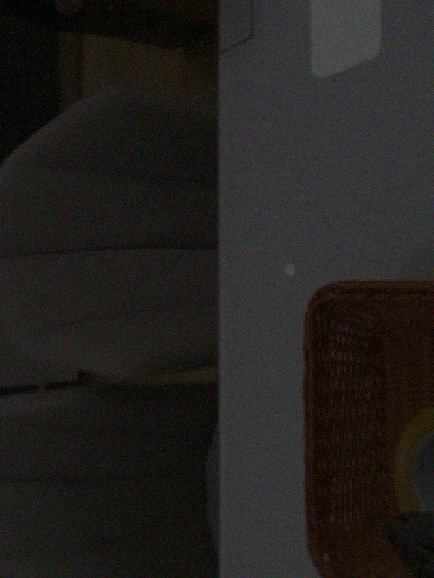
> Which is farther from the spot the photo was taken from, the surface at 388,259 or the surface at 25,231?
surface at 25,231
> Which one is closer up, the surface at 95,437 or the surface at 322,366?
surface at 322,366
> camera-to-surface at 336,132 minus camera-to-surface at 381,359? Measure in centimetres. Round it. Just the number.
9
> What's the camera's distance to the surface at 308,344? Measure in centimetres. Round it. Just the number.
54
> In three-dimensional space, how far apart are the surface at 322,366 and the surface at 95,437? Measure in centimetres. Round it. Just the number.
73
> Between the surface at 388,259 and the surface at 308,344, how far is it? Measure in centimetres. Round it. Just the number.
10
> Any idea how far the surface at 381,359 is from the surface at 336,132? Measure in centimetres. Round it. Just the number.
23
